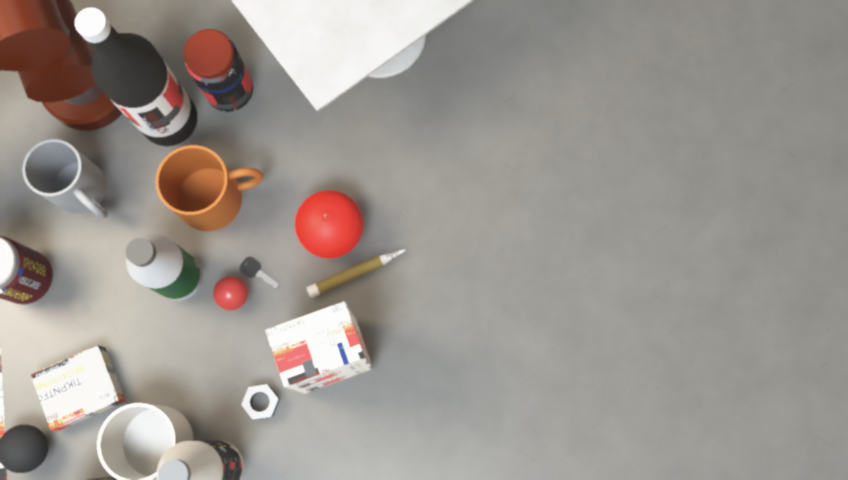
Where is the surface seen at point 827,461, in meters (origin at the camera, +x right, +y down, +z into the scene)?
(0.488, 0.268, 1.181)

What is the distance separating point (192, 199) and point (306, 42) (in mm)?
265

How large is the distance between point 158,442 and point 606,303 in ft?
1.889

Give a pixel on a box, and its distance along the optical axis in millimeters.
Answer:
(78, 388), 1172 millimeters

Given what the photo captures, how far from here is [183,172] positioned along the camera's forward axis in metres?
1.227

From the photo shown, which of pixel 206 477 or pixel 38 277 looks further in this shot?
pixel 38 277

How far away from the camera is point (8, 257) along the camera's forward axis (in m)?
1.118

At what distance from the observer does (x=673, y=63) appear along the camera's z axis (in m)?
1.282

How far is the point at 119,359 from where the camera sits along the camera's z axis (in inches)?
47.57

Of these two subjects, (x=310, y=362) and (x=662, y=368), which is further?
(x=662, y=368)

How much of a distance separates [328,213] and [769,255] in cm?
55.6

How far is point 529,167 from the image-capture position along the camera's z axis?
125.5 centimetres

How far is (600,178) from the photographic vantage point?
4.106 ft

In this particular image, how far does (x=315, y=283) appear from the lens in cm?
121.5

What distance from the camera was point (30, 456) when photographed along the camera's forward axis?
44.79 inches

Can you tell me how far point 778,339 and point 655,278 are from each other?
167mm

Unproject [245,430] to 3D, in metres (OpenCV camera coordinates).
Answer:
(-0.218, 0.232, 1.191)

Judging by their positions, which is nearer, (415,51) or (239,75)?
(239,75)
